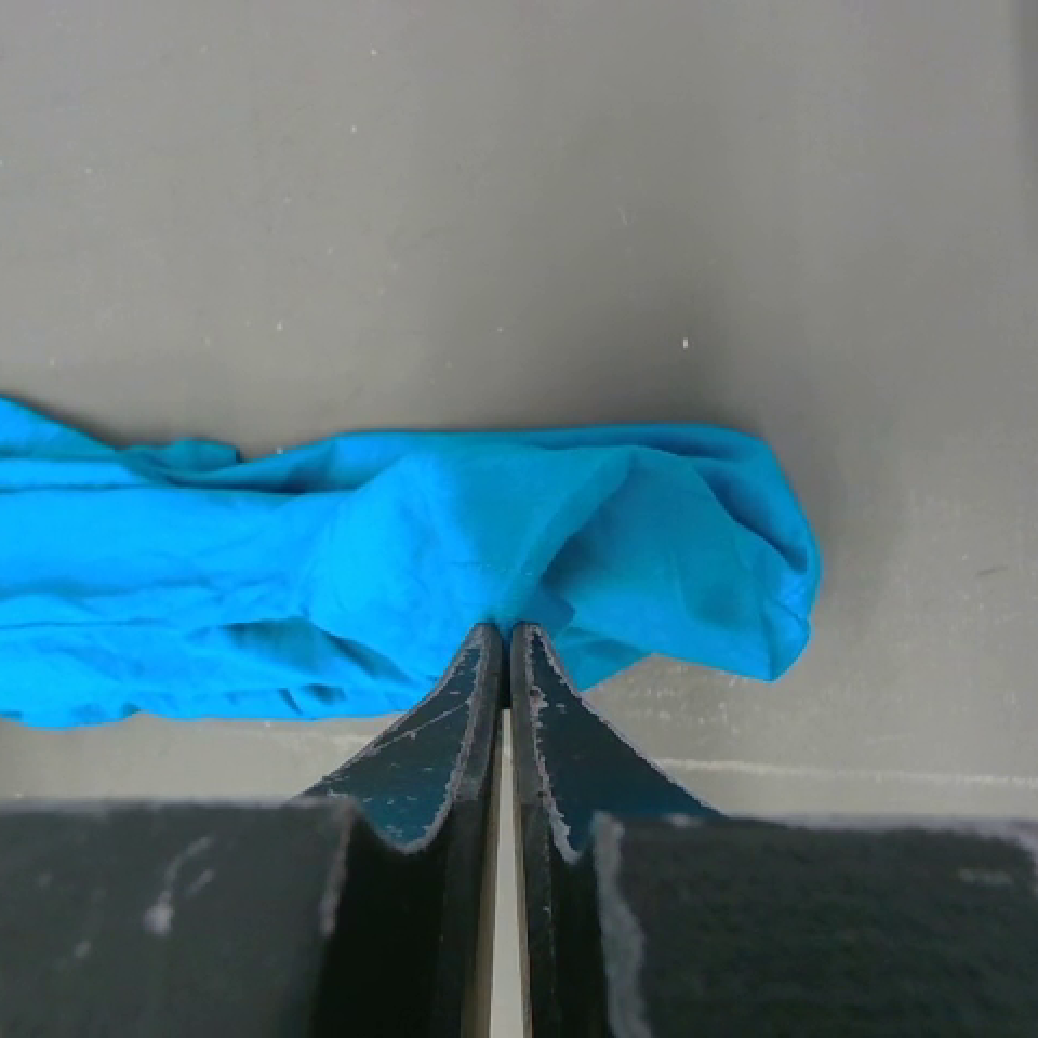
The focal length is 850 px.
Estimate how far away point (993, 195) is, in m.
0.246
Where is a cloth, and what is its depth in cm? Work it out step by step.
Pixel: (37, 574)
Endpoints: (315, 717), (330, 440)
Size in the image = sqrt((330 - 315)**2 + (717 - 440)**2) = 277 px
Actual size ~ 10.6 cm
Distance = focal length * actual size / size in the image = 850 * 10.6 / 277 = 32.5 cm
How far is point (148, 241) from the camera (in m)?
0.360
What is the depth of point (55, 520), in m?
0.337
